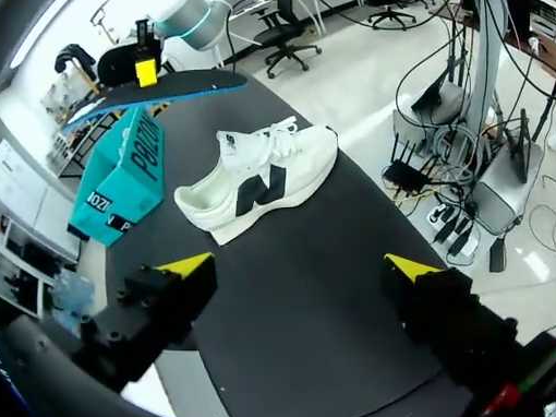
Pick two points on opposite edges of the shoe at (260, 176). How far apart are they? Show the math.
Physical size ~ 13.9 cm
Edge pixels: (237, 133), (277, 209)
Size in the image = sqrt((277 - 237)**2 + (209 - 133)**2) = 86 px
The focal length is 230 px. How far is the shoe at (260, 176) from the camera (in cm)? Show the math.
Depth = focal length * physical size / size in the image = 230 * 13.9 / 86 = 37.2 cm
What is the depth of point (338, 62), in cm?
208.5
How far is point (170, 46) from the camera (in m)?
2.433
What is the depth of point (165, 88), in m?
0.206
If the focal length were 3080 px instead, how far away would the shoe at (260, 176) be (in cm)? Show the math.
Depth = focal length * physical size / size in the image = 3080 * 13.9 / 86 = 497.8 cm
